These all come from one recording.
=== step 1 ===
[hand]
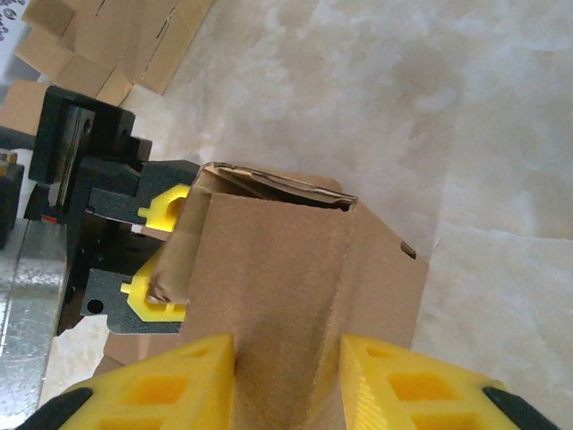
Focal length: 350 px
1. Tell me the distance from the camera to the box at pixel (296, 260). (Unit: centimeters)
Around 9.1 centimetres.
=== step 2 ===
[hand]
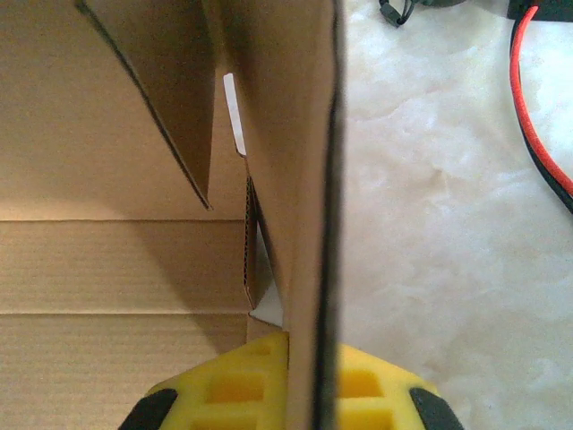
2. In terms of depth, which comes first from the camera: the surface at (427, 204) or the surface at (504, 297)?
The surface at (504, 297).
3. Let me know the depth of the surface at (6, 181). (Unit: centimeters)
Around 15.5 centimetres.
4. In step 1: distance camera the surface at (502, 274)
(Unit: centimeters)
Around 19.7 centimetres.
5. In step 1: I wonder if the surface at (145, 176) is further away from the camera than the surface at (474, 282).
No.
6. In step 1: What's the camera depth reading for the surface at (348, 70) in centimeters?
Around 27.0 centimetres.
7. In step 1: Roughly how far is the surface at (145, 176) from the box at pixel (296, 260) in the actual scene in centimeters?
Around 7.4 centimetres.
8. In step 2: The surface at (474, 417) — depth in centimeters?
Around 12.5 centimetres.
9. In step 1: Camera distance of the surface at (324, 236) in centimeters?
Around 8.8 centimetres.
